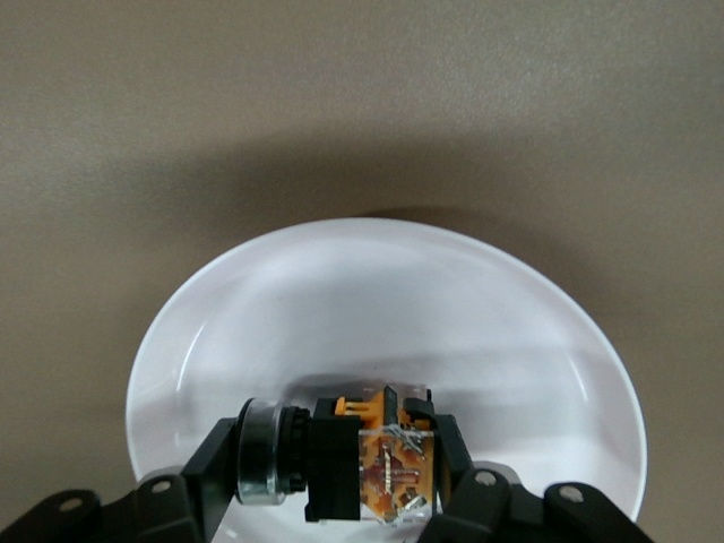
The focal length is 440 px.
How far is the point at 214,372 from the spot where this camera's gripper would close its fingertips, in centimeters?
5.1

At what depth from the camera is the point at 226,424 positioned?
14.7cm

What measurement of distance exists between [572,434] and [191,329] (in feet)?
0.465

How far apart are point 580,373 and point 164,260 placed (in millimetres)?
152

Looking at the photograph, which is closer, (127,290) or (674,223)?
(674,223)

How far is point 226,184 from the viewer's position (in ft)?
0.493

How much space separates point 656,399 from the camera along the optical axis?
0.154 metres

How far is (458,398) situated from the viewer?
15.8cm

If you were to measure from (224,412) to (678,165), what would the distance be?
178 mm

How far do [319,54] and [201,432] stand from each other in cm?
14.6

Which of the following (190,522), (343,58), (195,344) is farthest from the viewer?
(195,344)

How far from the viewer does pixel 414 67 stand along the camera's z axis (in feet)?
0.437

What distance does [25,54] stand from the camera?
0.145m

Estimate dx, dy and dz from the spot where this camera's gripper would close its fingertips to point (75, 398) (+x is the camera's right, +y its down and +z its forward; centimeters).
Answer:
(-11.1, -0.7, 1.9)

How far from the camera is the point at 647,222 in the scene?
0.452ft

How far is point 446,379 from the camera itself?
0.156 metres

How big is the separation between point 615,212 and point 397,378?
0.091 m

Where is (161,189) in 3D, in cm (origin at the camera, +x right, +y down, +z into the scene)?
(-7.1, -2.9, 15.3)

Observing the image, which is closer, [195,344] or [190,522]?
[190,522]

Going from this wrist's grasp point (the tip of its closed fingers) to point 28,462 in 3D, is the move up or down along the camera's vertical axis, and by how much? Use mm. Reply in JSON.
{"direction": "down", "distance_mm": 25}

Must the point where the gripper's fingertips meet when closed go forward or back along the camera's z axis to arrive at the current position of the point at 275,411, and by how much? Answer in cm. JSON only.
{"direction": "back", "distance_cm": 2.2}

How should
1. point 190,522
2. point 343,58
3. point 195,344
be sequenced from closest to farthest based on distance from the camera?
1. point 190,522
2. point 343,58
3. point 195,344

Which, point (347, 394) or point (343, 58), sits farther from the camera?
point (347, 394)

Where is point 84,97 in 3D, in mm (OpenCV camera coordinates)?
(-95, -60, 147)

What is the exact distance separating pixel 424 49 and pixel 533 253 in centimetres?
7.3

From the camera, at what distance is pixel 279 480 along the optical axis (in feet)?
0.445

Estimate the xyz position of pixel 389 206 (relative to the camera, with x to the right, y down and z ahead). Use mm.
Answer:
(8, -22, 146)
